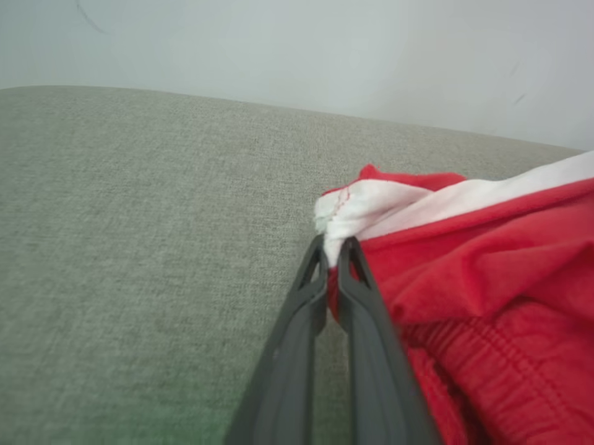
Q1. Camera-to-spot at pixel x=408, y=104 range (inches)?
A1. 15.4 in

Q2. Is it the spot at pixel x=151, y=149 or the spot at pixel x=423, y=15 that's closer to the camera?
A2. The spot at pixel x=151, y=149

Q3. Give an estimate of the distance between the spot at pixel x=408, y=104 and the spot at pixel x=119, y=284. Use inches.
A3. 15.6 in

Q4. Identify the one closer to the camera: the spot at pixel x=119, y=284 or the spot at pixel x=439, y=152.
A4. The spot at pixel x=119, y=284

Q5. Measure the straight-line distance from the spot at pixel x=423, y=15 to the spot at pixel x=198, y=107. Use inches.
A5. 10.9 in

Q6. depth from camera for the spot at pixel x=47, y=342
Use inches.
A6. 3.8 in

Q7. what depth is the spot at pixel x=198, y=107 at
Use inches.
A7. 9.0 in

Q8. dist the spot at pixel x=151, y=149 to the spot at pixel x=439, y=152 (inches)?
A8. 7.5 in

